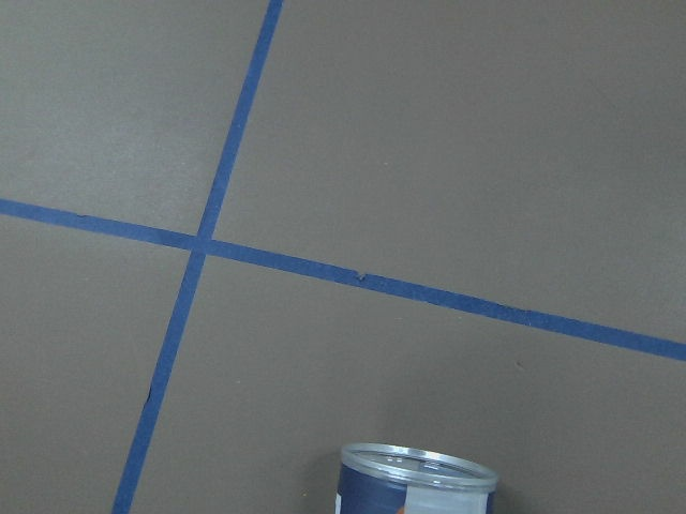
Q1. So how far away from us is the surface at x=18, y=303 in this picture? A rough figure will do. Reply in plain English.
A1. Along the camera's viewing axis, the surface at x=18, y=303 is 12 inches out.

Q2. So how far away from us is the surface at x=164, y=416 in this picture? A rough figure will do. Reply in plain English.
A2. Along the camera's viewing axis, the surface at x=164, y=416 is 11 inches out.

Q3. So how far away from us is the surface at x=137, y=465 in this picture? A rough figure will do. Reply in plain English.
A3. Along the camera's viewing axis, the surface at x=137, y=465 is 11 inches out.

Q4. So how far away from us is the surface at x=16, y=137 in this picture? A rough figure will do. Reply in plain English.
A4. Along the camera's viewing axis, the surface at x=16, y=137 is 13 inches out.

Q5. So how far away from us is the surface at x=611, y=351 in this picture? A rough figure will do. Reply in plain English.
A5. Along the camera's viewing axis, the surface at x=611, y=351 is 11 inches out.

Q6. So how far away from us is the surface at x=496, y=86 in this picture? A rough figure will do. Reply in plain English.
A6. Along the camera's viewing axis, the surface at x=496, y=86 is 13 inches out.

